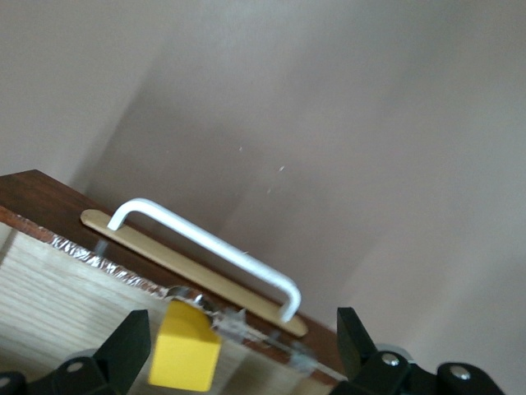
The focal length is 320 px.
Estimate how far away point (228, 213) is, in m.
0.401
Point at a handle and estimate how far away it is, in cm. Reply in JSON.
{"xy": [145, 206], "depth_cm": 23.8}
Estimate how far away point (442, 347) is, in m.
0.485
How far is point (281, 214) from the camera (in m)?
0.407
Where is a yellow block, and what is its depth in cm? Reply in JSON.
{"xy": [186, 346], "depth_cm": 24.1}
